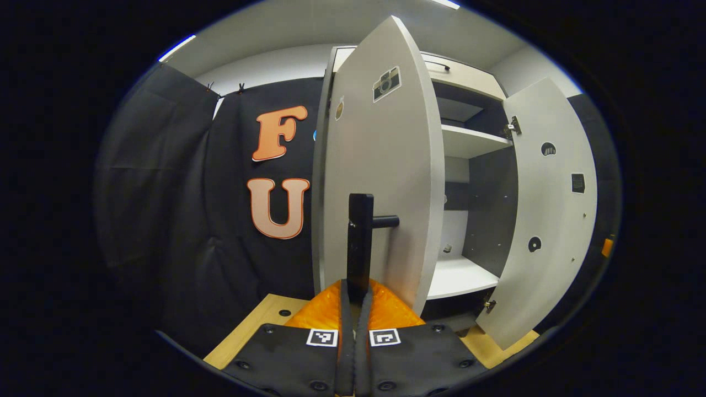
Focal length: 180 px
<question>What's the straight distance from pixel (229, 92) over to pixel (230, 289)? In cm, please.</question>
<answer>55.1 cm</answer>
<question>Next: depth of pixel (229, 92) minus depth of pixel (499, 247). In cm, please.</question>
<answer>6.8 cm</answer>
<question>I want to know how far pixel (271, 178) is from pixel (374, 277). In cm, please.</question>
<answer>26.3 cm</answer>
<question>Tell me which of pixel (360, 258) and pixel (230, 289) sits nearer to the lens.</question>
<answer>pixel (360, 258)</answer>
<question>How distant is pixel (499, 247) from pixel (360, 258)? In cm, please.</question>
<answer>26.3 cm</answer>
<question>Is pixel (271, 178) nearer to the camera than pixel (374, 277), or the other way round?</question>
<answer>pixel (374, 277)</answer>
